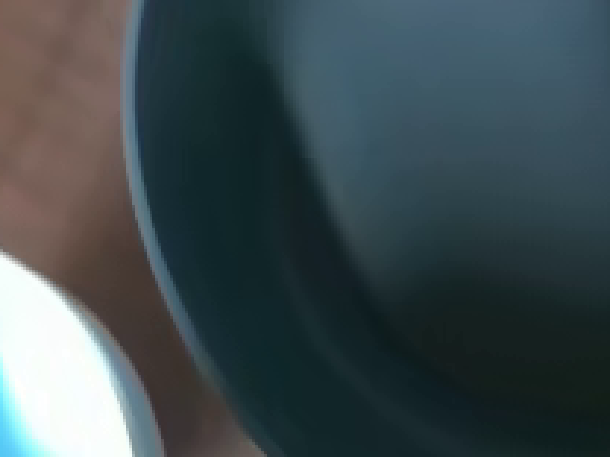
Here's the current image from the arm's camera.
Find the distance between point <382, 212> and the camera. Roughly is fine. Reply in plain English.
Relative to the camera, point <382, 212> sits at a depth of 213 mm.
Find the distance between point <482, 227> and the camera. Roughly is fine. Reply in plain English.
Relative to the camera, point <482, 227> sits at a depth of 216 mm.
Find the distance between point <277, 367> and the camera. Roughly is fine. Reply in plain English.
Relative to the camera, point <277, 367> sits at a depth of 163 mm.
Find the distance between point <546, 147> and the camera. Roughly is fine. Reply in plain English.
Relative to the camera, point <546, 147> sits at a depth of 220 mm.
Find the distance between point <256, 335> and the camera. Roughly is fine. Reply in plain English.
Relative to the camera, point <256, 335> sits at a depth of 164 mm.
Find the distance between point <488, 256> and the camera. Roughly is fine. Reply in plain English.
Relative to the camera, point <488, 256> sits at a depth of 215 mm.
Depth estimate for point <570, 218>, please. Roughly is fine. Reply in plain English.
Measured from the camera, point <570, 218> is 218 mm away.
